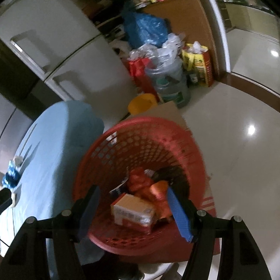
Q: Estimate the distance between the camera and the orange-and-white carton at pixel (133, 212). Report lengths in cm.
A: 21.0
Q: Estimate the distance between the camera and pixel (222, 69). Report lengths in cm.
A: 89.3
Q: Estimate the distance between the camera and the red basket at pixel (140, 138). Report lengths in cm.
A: 28.5
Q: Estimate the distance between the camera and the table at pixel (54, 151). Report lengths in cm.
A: 25.7
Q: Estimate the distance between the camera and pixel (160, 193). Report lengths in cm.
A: 22.1
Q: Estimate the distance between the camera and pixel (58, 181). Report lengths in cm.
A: 19.7
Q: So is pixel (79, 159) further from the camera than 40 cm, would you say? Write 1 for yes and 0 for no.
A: 0
